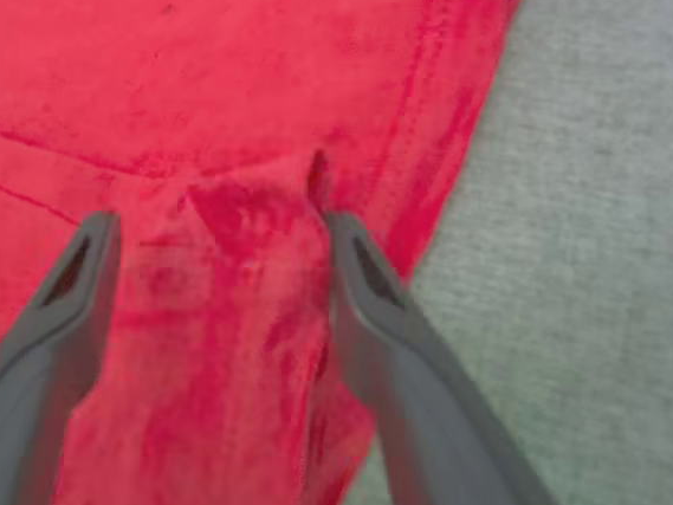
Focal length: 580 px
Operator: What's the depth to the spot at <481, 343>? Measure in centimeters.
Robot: 12.4 cm.
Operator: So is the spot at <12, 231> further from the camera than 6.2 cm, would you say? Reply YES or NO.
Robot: YES.
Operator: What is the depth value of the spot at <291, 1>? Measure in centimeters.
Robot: 14.4 cm.
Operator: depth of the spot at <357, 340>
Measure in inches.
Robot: 3.5 in.
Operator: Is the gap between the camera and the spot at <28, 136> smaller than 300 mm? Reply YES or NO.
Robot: YES.
